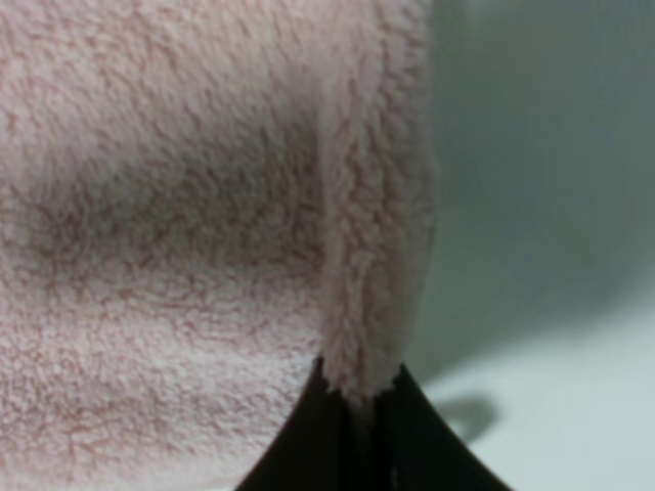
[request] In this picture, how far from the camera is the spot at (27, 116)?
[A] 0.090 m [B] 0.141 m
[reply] A
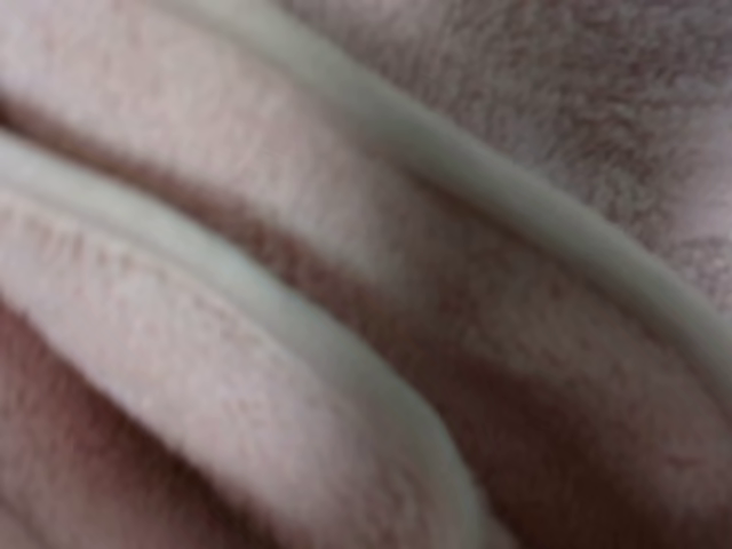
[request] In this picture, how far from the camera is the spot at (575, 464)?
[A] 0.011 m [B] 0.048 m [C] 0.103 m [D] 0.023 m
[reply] C
